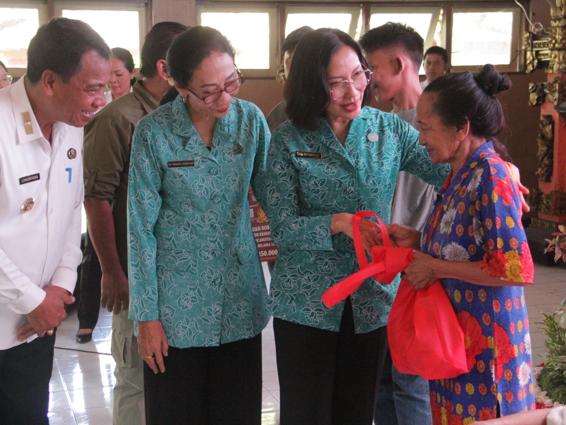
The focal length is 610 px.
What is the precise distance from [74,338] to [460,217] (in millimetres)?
3608

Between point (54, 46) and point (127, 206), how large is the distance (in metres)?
0.66

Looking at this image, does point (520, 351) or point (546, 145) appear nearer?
point (520, 351)

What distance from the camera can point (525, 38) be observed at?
21.5 ft

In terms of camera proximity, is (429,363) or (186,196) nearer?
(429,363)

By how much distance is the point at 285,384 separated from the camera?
1.93 meters

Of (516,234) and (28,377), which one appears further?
(28,377)

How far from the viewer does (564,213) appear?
6234 millimetres

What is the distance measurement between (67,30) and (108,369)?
2.65 metres

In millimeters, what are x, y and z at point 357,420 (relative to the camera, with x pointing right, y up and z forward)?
(238, -664, 1967)

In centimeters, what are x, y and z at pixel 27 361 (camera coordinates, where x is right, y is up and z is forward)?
(-81, -47, 193)

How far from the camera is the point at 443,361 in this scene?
5.23ft

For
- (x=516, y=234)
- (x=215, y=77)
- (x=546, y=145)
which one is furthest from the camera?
(x=546, y=145)

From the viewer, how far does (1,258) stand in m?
1.73

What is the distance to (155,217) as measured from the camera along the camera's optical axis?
190 centimetres

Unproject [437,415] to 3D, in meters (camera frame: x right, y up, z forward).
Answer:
(0.45, -0.59, 1.78)

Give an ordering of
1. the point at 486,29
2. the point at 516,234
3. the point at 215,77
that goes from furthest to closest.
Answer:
the point at 486,29 → the point at 215,77 → the point at 516,234

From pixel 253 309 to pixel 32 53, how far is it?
1045mm

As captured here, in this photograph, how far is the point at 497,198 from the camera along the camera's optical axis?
1.53 metres

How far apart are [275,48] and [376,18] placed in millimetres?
1307

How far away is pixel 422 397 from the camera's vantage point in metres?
2.37

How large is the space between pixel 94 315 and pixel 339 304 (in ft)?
9.96

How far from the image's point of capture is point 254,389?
81.5 inches
